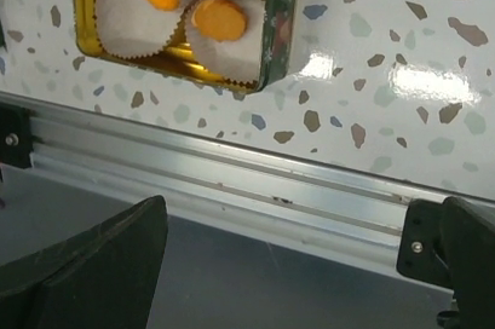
**Question:** In the camera's image, would moving the orange cookie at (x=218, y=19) straight to the left head it toward the white paper cup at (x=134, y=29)?
**Answer:** Yes

**Question:** If the white paper cup is the target, which direction of camera turn would correct the aim, left or right?
**Answer:** Left

